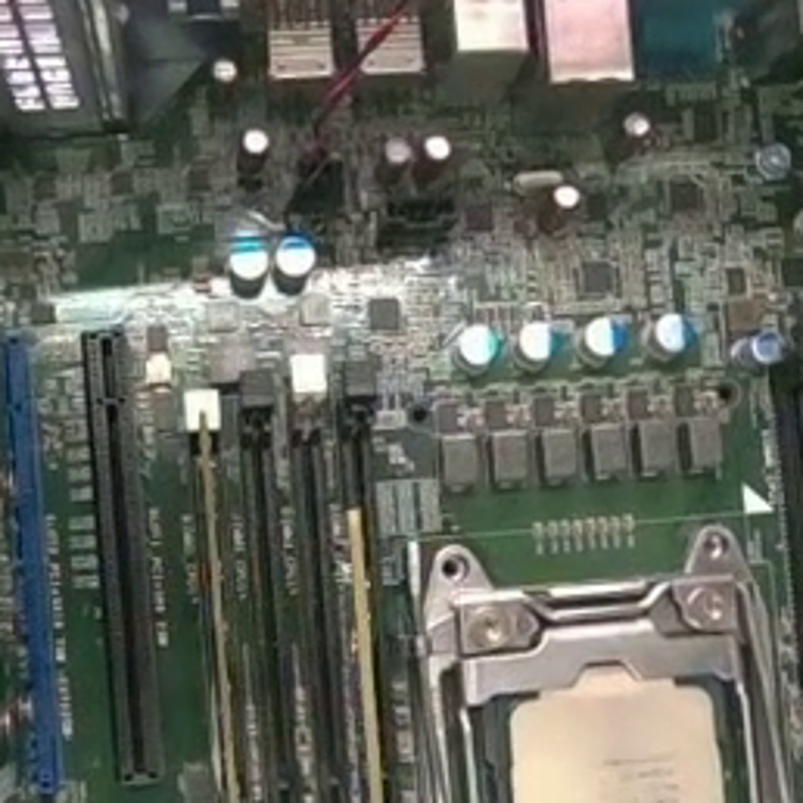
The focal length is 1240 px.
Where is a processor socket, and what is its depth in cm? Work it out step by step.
Location: (608, 788)
Endpoints: (424, 793), (781, 768)
Size in the image = sqrt((781 - 424)^2 + (793 - 768)^2) = 358 px
Actual size: about 7.5 cm
Depth = focal length * actual size / size in the image = 1240 * 7.5 / 358 = 26.0 cm
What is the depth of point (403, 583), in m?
0.26
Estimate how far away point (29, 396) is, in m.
0.25
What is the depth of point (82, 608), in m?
0.25
